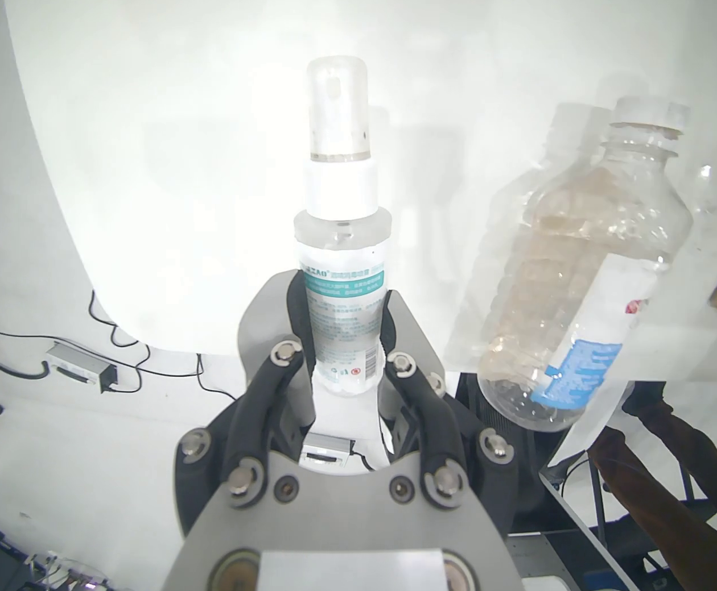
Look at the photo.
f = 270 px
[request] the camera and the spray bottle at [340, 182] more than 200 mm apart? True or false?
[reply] False
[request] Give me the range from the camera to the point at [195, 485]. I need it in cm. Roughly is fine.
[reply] Approximately 6 cm
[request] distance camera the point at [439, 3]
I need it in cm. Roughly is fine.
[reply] Approximately 12 cm
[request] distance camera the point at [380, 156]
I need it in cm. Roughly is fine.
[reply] Approximately 15 cm
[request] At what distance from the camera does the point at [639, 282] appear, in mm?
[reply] Approximately 116 mm
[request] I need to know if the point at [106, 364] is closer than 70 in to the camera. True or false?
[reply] True
